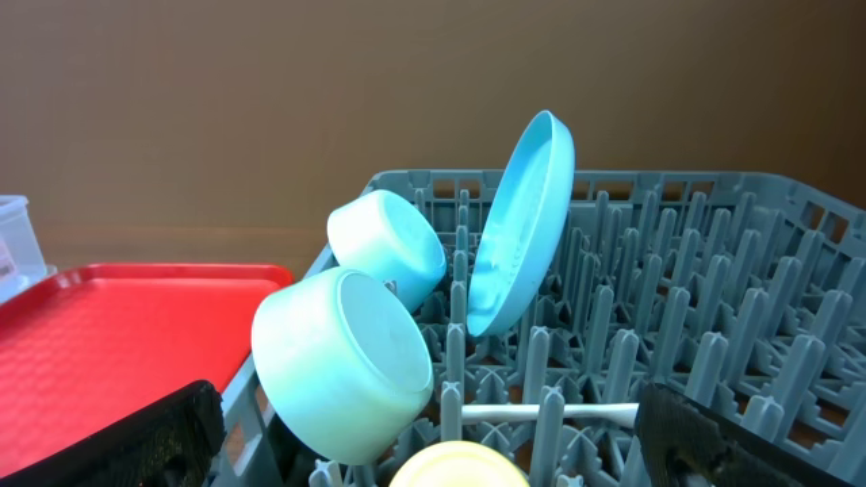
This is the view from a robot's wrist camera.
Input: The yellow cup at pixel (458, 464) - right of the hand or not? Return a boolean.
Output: true
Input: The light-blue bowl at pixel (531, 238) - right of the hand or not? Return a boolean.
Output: true
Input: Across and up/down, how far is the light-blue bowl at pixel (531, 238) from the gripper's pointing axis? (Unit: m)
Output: 0.061 m right; 0.038 m down
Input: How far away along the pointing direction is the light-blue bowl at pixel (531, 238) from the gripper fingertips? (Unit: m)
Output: around 0.174 m
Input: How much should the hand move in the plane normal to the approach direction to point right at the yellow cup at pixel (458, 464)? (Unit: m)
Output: 0.012 m right; 0.088 m down
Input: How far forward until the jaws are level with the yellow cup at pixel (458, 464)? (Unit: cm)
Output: around 5.5 cm
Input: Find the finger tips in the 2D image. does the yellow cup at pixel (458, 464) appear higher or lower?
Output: lower
